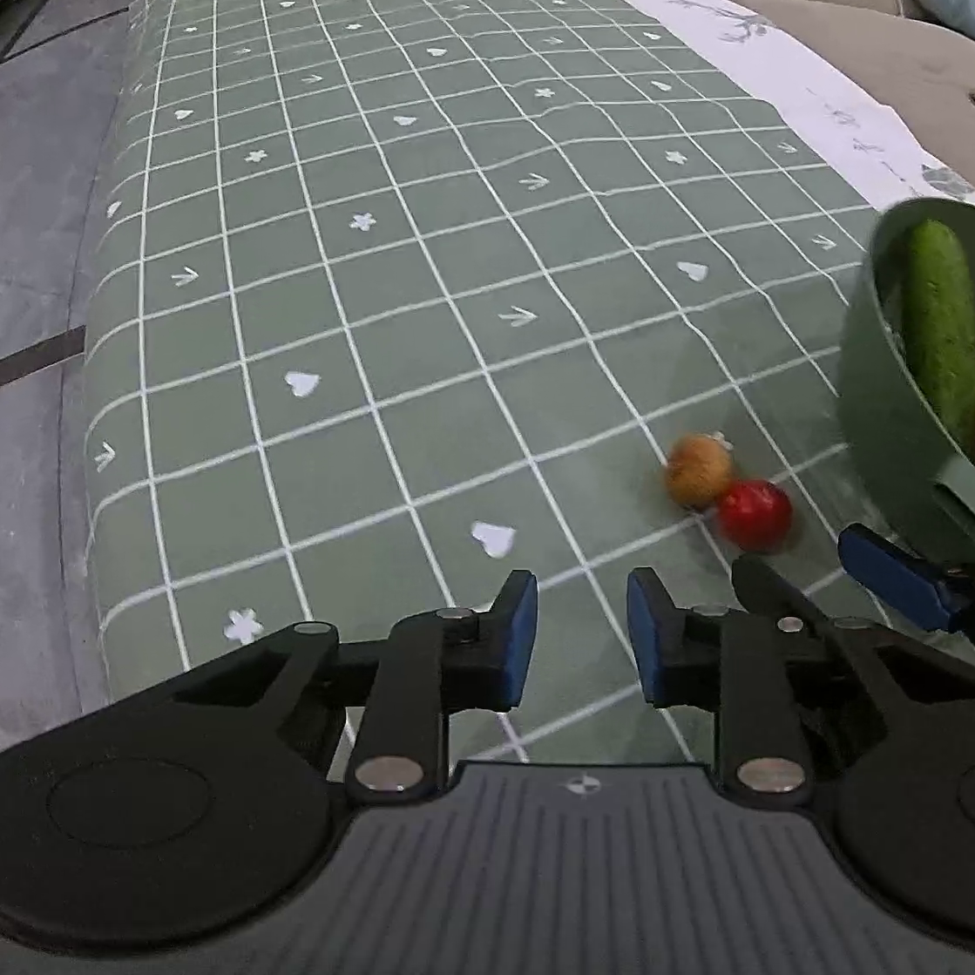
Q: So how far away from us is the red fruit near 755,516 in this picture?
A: About 8.9 inches
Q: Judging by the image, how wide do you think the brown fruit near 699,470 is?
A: About 1.0 inches
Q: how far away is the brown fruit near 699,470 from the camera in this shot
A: About 9.2 inches
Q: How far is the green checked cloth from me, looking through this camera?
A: About 12.2 inches
